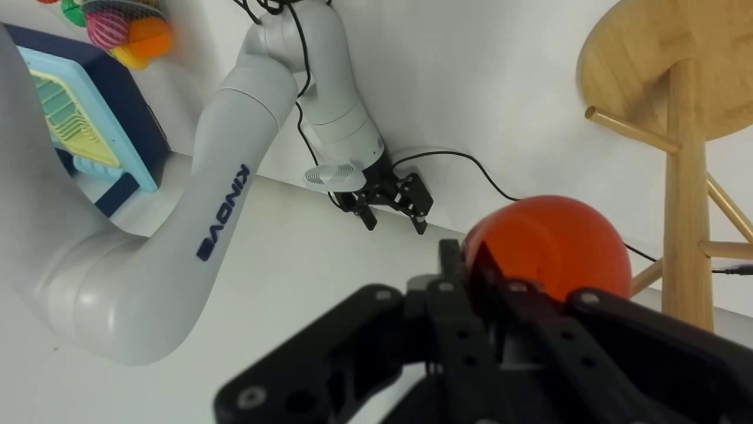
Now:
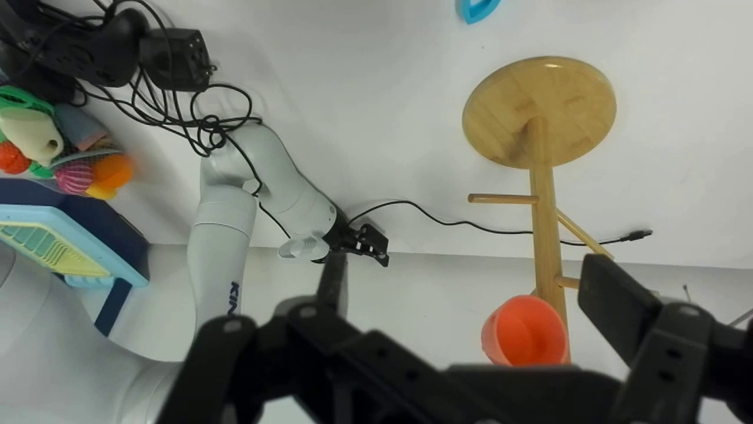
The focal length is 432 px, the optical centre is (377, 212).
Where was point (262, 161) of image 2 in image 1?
[318, 50]
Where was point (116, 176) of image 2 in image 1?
[152, 43]
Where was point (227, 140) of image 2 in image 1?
[285, 8]
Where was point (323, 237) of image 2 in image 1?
[363, 170]
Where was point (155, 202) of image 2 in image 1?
[188, 97]
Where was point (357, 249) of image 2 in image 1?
[395, 203]
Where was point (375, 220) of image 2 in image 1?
[424, 173]
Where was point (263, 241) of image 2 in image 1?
[290, 175]
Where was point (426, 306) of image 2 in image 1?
hidden
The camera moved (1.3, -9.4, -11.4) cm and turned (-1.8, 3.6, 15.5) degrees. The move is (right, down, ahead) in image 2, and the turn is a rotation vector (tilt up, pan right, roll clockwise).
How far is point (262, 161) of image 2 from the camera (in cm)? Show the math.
Match in image 1: (318, 50)
Lens distortion: small
With the camera's turn undone = (318, 50) rotated by (1.8, -3.6, -15.5) degrees = (245, 58)
Shift in y = 58 - 161 = -103 px
Pixels from centre = 58 - 212 = -154 px
Depth = (focal length * move down - pixels from centre * move ahead) / shift = (432 * (-9.4) - (-154) * (-11.4)) / (-103) = (-4060.8 - 1755.6) / (-103) = -5816.4 / (-103) = 56.5 cm
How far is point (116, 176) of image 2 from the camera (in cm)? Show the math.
Match in image 1: (152, 43)
Lens distortion: small
With the camera's turn undone = (152, 43) rotated by (1.8, -3.6, -15.5) degrees = (72, 94)
Shift in y = 94 - 176 = -82 px
Pixels from centre = 94 - 212 = -118 px
Depth = (focal length * move down - pixels from centre * move ahead) / shift = (432 * (-9.4) - (-118) * (-11.4)) / (-82) = (-4060.8 - 1345.2) / (-82) = -5406 / (-82) = 65.9 cm
